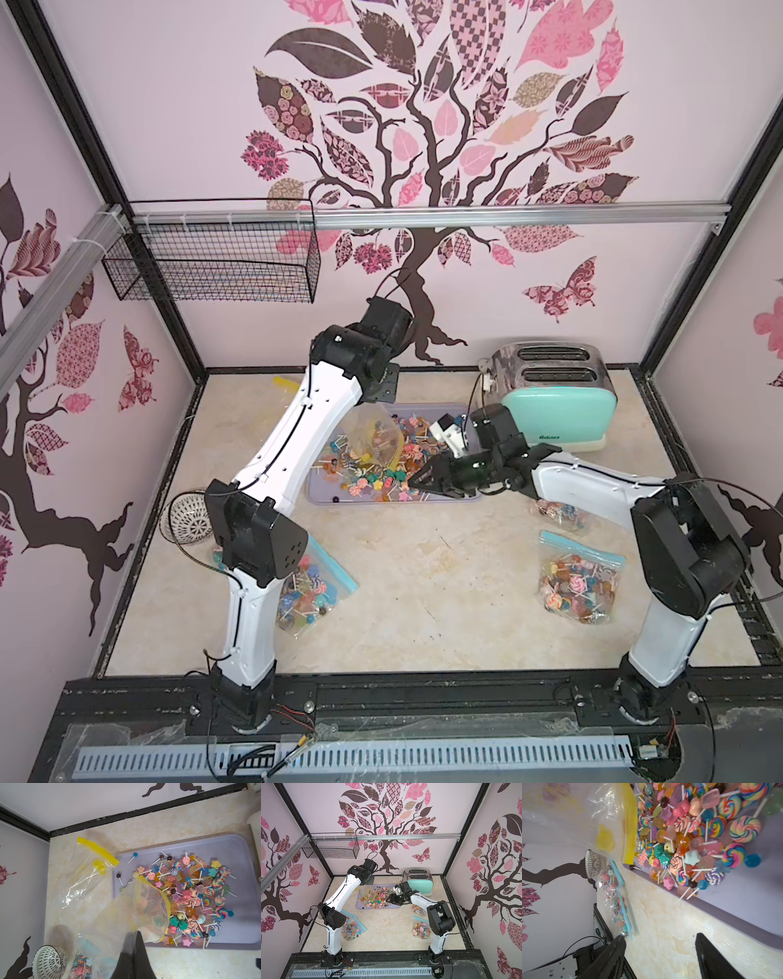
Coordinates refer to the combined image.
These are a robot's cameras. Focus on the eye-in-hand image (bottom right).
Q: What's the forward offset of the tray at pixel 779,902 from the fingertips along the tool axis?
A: 3.1 cm
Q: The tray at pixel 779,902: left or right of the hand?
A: right
